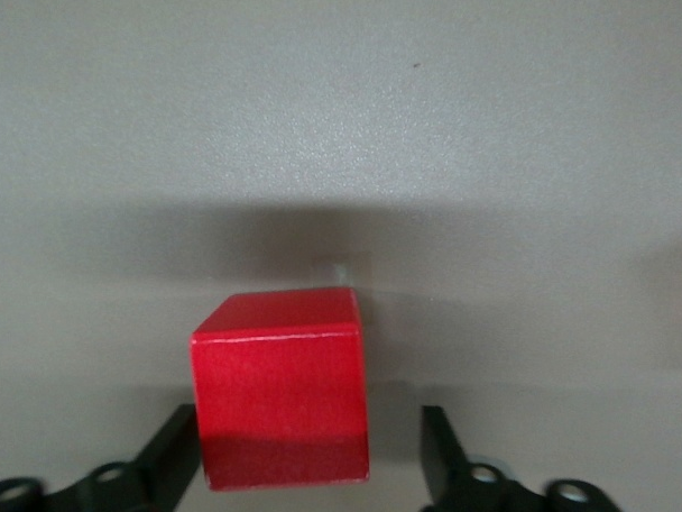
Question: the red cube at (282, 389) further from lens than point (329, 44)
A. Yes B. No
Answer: B

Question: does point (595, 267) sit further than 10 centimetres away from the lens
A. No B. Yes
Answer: B

